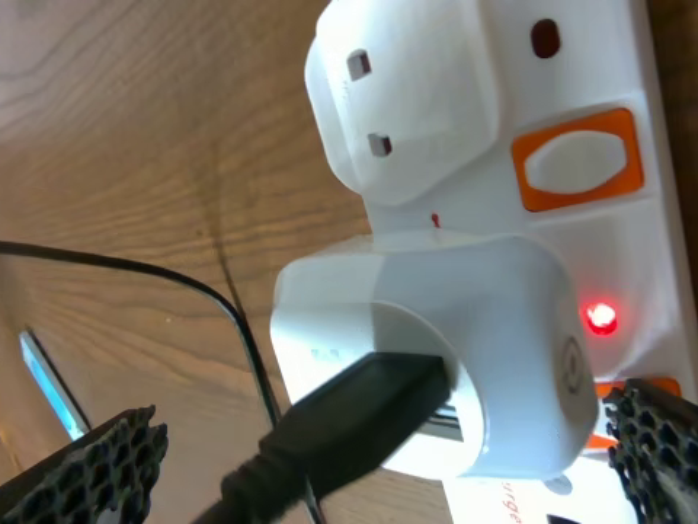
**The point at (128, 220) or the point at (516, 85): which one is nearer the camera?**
I'd say the point at (516, 85).

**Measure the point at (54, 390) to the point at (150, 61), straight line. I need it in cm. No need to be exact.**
Roughly 45 cm.

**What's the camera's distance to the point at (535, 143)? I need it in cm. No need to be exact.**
It's roughly 9 cm from the lens.

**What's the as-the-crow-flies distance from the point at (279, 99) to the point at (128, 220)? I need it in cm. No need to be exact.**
I get 16 cm.

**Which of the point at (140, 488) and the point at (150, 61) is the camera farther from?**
It would be the point at (150, 61).

